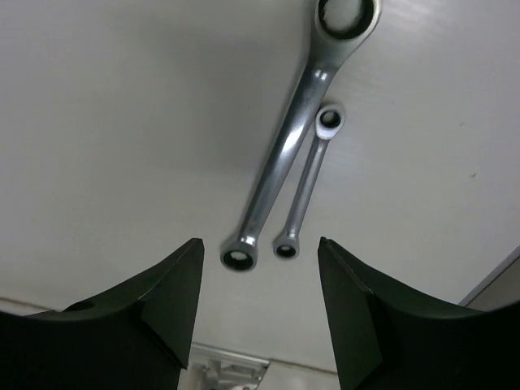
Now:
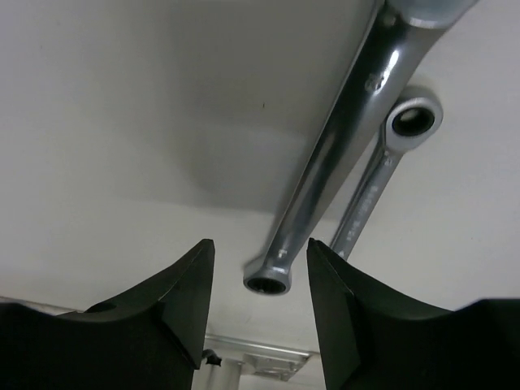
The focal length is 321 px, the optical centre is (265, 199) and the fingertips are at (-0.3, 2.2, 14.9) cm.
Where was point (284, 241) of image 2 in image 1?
[254, 212]
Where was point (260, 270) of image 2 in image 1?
[234, 243]
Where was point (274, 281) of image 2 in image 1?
[244, 255]
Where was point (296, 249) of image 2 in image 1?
[262, 220]
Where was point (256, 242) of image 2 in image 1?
[234, 218]
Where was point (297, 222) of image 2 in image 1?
[264, 194]
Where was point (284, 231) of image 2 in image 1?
[255, 203]
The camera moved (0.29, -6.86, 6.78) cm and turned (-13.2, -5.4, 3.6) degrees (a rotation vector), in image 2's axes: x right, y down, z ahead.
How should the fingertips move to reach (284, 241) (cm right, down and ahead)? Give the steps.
Same point in image 1: (254, 212)
Lens distortion: small
Corrected for the turn = (254, 212) rotated by (13.2, 5.4, -3.6) degrees = (283, 137)
Parallax in y = 137 - 241 = -104 px
Pixels from centre = 137 - 199 = -62 px
Depth = (focal length × move down - pixels from centre × move ahead) / parallax = (321 × (-6.86) - (-62) × 6.78) / (-104) = (-2202.06 - (-420.36)) / (-104) = -1781.7 / (-104) = 17.1 cm
Right of the camera = (x - centre x) × depth / focal length = (284 - 265) × 17.1 / 321 = 1.0 cm
Down from the camera = (y - centre y) × depth / focal length = (241 - 199) × 17.1 / 321 = 2.2 cm
Offset = (right, down, depth) - fingertips = (1.0, 2.2, 17.1) - (-0.3, 2.2, 14.9) = (1.3, 0.0, 2.2) cm
Would closing now pinch that exact spot? maybe
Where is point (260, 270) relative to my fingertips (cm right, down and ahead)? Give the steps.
Same point in image 1: (234, 243)
Lens distortion: small
Corrected for the turn = (234, 243) rotated by (13.2, 5.4, -3.6) degrees = (265, 170)
Parallax in y = 170 - 270 = -100 px
Pixels from centre = 170 - 199 = -29 px
Depth = (focal length × move down - pixels from centre × move ahead) / parallax = (321 × (-6.86) - (-29) × 6.78) / (-100) = (-2202.06 - (-196.62)) / (-100) = -2005.44 / (-100) = 20.1 cm
Right of the camera = (x - centre x) × depth / focal length = (260 - 265) × 20.1 / 321 = -0.3 cm
Down from the camera = (y - centre y) × depth / focal length = (270 - 199) × 20.1 / 321 = 4.4 cm
Offset = (right, down, depth) - fingertips = (-0.3, 4.4, 20.1) - (-0.3, 2.2, 14.9) = (0.0, 2.2, 5.2) cm
Would closing now pinch that exact spot? no
